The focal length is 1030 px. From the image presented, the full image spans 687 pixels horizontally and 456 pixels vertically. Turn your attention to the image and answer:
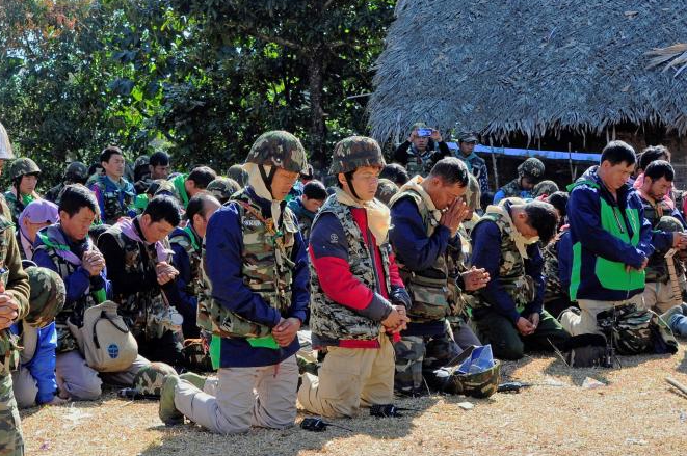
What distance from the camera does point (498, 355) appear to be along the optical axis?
9264 mm

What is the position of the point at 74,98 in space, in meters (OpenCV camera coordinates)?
(-5.88, -2.84, 22.41)

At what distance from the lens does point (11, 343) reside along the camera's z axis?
207 inches

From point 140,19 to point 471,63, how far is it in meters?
6.87

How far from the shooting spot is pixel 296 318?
22.2 ft

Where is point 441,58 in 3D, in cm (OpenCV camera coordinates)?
(160, -278, 1686)

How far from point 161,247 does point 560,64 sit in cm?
924

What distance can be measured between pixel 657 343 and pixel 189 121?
12827 mm

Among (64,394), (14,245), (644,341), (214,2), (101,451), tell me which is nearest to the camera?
(14,245)

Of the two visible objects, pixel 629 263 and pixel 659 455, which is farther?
pixel 629 263

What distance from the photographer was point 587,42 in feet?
53.5

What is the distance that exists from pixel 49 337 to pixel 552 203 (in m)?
5.33

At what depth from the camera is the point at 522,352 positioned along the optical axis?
9233mm

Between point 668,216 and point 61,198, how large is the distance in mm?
6230

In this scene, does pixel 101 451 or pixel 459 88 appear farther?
pixel 459 88

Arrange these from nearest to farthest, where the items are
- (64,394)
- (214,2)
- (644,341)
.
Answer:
(64,394), (644,341), (214,2)

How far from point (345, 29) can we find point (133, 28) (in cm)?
419

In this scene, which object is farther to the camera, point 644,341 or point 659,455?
point 644,341

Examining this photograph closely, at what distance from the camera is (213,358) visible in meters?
6.78

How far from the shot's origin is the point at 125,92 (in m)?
20.6

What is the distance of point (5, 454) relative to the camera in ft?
17.4

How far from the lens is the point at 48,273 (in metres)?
5.40

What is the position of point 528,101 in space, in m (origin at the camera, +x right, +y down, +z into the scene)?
(2.82, -1.94, 15.68)
